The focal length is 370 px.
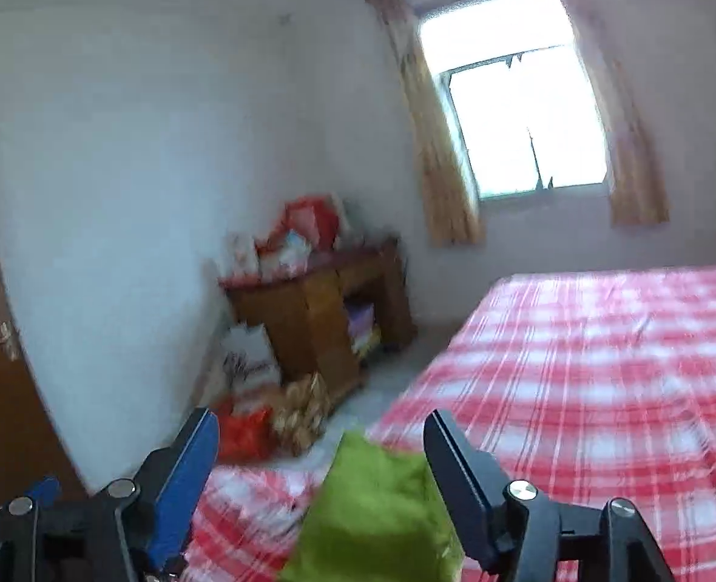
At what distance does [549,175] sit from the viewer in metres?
2.108

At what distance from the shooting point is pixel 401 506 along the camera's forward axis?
0.414m

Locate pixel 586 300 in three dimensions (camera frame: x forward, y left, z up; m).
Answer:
(1.111, -0.789, -0.018)

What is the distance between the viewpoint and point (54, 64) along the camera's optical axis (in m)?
1.155

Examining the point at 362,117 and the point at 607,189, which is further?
the point at 362,117

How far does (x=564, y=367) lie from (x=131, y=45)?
250.9cm

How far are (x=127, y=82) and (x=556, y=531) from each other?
7.601 ft

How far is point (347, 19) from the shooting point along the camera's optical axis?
7.739 ft

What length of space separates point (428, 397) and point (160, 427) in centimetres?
152.7

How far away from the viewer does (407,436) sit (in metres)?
0.621

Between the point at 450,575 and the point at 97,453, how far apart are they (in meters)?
1.738

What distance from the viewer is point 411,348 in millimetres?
2574

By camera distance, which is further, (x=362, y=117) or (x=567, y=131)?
(x=362, y=117)

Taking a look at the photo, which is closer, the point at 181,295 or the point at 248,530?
the point at 248,530

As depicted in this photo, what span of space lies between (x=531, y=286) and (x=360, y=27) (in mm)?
2292

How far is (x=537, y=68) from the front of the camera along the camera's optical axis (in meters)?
1.923

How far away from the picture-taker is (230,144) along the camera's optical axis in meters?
2.157

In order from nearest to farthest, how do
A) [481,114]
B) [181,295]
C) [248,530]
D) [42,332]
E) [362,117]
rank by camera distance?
[248,530] < [42,332] < [181,295] < [481,114] < [362,117]

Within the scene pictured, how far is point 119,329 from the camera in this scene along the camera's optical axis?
151.6 centimetres

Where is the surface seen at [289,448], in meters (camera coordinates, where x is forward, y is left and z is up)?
(1.624, 0.314, -0.738)

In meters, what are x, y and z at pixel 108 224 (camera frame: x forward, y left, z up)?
(1.491, 1.190, 0.346)

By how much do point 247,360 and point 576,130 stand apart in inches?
97.12

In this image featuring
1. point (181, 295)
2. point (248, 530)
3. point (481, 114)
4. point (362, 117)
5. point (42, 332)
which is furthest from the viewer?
point (362, 117)
